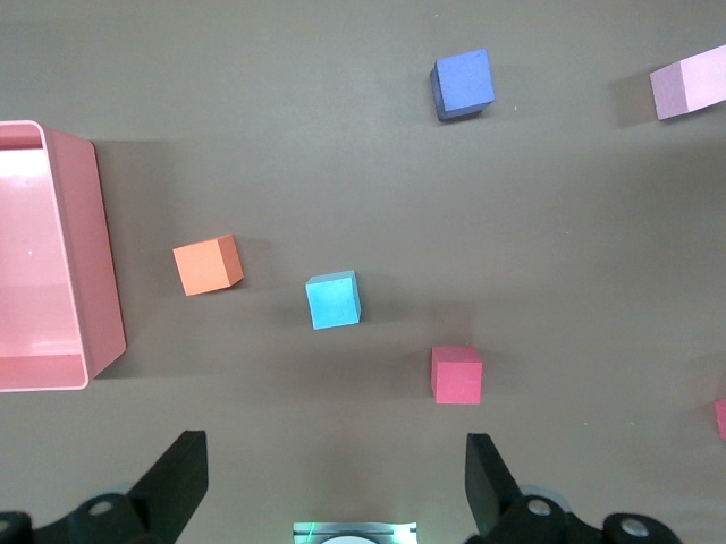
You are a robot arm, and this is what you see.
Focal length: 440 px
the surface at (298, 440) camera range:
66 centimeters
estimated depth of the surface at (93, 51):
56 centimeters
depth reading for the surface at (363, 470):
67 centimeters
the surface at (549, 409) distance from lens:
64 centimeters
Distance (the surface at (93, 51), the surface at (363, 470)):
69 centimeters
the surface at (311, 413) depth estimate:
65 centimeters
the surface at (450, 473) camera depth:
66 centimeters
